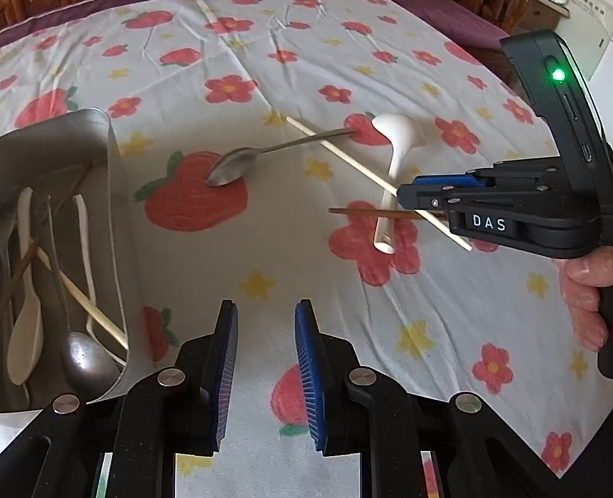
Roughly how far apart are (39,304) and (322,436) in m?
0.20

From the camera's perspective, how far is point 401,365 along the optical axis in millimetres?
199

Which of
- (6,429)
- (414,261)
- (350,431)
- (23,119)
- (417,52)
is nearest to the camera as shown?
(350,431)

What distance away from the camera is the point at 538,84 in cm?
11.7

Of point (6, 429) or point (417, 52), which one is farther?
point (417, 52)

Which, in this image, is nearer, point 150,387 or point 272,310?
point 150,387

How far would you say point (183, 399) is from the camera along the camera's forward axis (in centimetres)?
7.6

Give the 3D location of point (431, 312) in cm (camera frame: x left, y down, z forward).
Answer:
(-8.4, 4.3, 22.1)

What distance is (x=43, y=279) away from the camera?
0.610 feet

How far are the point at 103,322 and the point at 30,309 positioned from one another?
66 millimetres

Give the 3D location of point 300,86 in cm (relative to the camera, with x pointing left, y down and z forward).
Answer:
(0.3, -17.0, 33.8)

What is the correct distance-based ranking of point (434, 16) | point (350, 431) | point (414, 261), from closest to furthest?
point (350, 431), point (414, 261), point (434, 16)

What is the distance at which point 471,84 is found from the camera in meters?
0.41

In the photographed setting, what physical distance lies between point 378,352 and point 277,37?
401 millimetres

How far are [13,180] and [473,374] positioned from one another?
0.38 meters

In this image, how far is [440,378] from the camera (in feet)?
0.65

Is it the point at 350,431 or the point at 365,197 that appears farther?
the point at 365,197

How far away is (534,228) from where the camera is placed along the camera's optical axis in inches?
5.42

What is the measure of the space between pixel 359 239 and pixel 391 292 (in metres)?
0.04

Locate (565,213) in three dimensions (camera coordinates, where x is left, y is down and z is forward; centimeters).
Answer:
(-11.6, -1.3, 12.3)

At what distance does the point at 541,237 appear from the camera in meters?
0.14

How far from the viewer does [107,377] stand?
15.4 cm

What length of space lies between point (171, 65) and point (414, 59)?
32.5 cm
